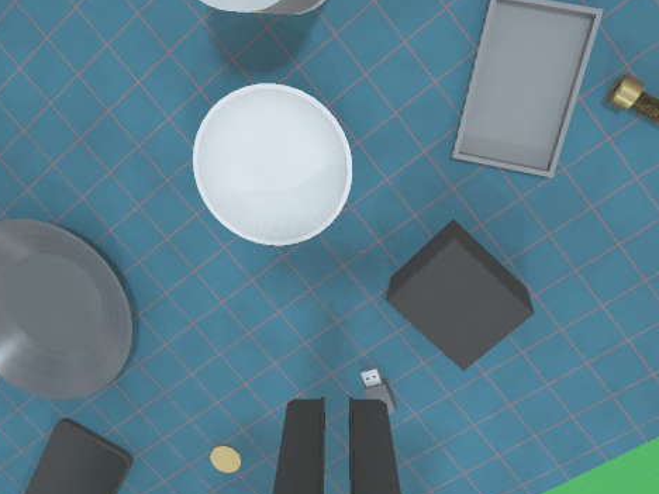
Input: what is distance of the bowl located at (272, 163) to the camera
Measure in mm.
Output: That's 431 mm.
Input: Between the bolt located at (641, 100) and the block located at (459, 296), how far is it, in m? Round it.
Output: approx 0.15 m
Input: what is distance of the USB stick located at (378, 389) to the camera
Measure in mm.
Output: 465 mm from the camera.
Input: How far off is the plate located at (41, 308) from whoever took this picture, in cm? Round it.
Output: 50 cm.
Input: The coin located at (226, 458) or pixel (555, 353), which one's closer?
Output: Pixel (555, 353) is closer.
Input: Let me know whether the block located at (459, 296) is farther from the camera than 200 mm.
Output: yes
